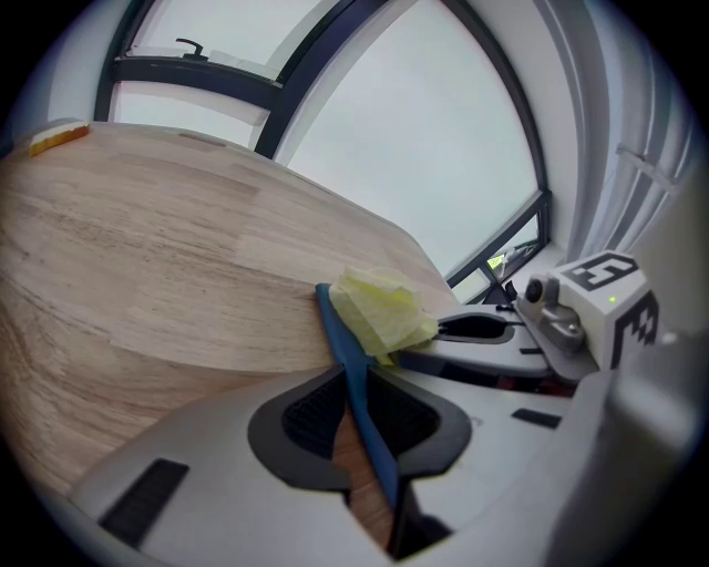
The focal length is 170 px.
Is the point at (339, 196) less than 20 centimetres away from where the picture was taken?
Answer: No.
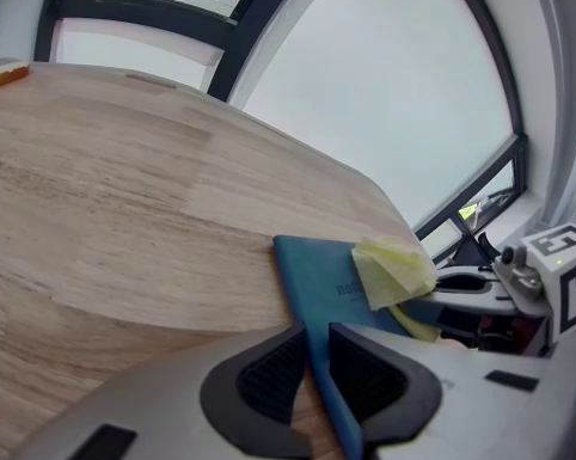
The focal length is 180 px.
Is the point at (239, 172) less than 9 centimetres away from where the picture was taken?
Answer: No.
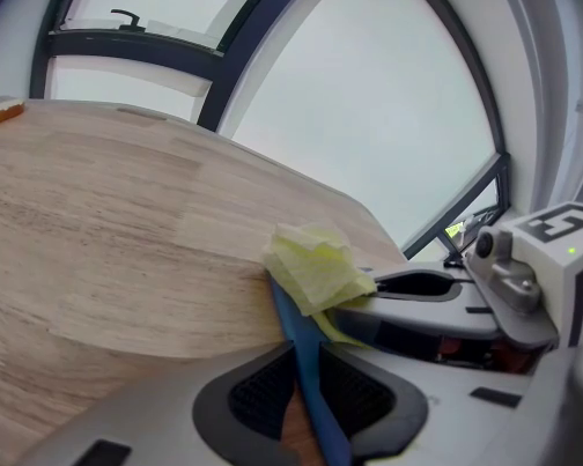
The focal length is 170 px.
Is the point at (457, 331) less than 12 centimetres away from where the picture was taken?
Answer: Yes.
